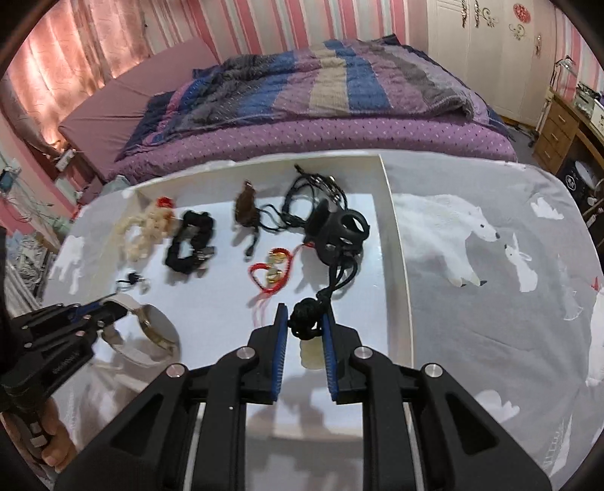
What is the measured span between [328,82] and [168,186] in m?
1.044

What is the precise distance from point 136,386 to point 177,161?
41.69 inches

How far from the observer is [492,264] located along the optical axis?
16.5 centimetres

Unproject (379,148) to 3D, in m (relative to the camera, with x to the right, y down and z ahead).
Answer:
(0.286, -0.374, 0.784)

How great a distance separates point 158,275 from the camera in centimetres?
22.1

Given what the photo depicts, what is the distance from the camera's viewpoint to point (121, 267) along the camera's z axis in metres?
0.238

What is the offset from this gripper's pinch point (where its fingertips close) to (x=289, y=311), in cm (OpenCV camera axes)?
(-1.2, 1.4, 5.2)

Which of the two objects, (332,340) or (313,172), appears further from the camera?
(313,172)

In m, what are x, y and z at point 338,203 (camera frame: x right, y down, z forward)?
(0.034, -0.042, 0.219)

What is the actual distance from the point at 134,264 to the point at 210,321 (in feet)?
0.479

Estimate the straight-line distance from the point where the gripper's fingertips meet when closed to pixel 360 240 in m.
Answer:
0.075

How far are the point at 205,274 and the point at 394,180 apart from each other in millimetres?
222

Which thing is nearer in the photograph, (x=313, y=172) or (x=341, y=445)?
(x=341, y=445)

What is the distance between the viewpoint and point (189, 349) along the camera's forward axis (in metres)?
0.175

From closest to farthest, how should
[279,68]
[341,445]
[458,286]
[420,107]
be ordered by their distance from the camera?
1. [341,445]
2. [458,286]
3. [420,107]
4. [279,68]

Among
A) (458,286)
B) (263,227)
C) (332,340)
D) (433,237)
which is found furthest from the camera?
(263,227)

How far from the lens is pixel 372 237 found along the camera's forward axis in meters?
0.205

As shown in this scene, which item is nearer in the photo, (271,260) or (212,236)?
(271,260)

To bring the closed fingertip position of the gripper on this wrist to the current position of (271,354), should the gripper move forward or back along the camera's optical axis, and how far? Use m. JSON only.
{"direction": "back", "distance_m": 0.052}

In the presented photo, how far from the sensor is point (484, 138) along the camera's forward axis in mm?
645

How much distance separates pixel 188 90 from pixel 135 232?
4.714 ft

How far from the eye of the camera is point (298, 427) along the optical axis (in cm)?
13.3

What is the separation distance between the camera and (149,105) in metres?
1.154

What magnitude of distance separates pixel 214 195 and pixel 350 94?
0.845m

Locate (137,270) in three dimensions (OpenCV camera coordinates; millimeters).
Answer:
(-200, 28, 230)

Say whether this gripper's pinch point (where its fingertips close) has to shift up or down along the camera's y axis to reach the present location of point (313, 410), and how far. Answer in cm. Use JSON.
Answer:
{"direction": "down", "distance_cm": 8.1}

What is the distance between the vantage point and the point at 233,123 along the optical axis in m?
0.901
